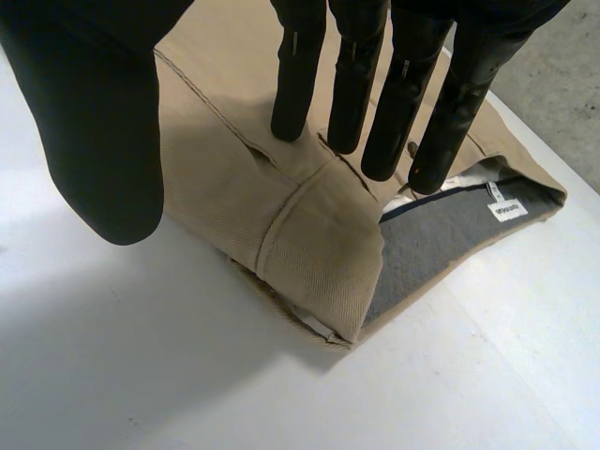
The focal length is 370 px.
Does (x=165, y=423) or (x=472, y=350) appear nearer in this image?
(x=165, y=423)

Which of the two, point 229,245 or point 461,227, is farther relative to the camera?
point 461,227

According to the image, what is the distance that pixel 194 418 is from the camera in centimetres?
11.1

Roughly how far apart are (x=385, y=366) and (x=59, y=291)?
0.123 meters

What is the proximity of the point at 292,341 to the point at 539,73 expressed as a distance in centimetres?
67.4

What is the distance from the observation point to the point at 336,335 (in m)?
0.142

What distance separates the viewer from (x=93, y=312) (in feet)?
0.373

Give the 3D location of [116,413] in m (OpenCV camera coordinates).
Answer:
(-0.051, 0.055, 0.104)

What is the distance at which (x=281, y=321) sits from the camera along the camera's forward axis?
0.463 ft

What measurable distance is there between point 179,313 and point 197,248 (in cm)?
2.7

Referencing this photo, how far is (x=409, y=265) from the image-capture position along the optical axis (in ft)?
0.645

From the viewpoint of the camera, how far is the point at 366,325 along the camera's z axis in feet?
0.520

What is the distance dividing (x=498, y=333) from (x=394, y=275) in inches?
2.89

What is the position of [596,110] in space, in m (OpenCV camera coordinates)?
(0.460, -0.172, 0.561)

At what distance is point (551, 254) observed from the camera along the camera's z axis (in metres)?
0.309

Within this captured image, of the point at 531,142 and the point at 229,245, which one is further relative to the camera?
the point at 531,142

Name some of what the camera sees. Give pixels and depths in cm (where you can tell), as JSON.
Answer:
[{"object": "small white label", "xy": [507, 209], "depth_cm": 29.6}, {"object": "waistband", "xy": [315, 234]}]

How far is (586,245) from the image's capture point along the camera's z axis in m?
0.376
